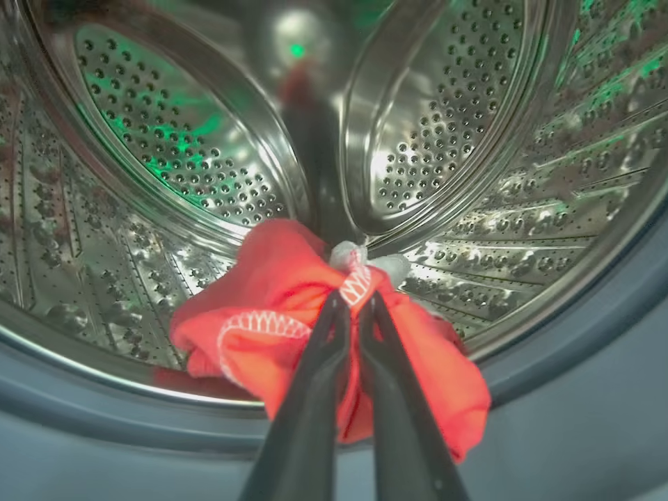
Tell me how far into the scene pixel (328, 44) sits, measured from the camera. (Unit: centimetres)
The depth is 32.1 centimetres.
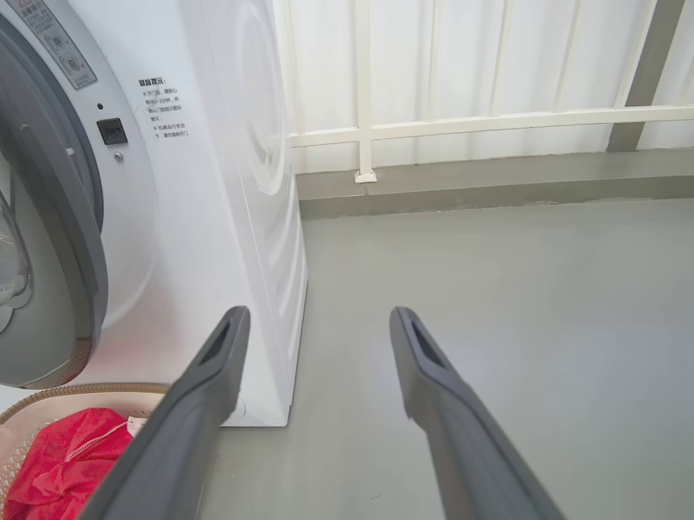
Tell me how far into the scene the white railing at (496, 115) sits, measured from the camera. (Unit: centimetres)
The depth is 117.8 centimetres.
